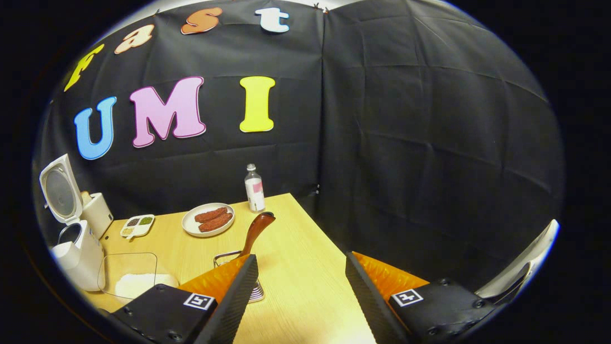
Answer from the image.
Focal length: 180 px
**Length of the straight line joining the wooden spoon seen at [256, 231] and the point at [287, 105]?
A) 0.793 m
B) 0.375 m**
A

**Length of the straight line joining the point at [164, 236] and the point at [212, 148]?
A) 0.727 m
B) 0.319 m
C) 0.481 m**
C

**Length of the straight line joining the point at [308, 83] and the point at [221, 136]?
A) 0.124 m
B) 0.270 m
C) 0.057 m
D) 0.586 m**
D

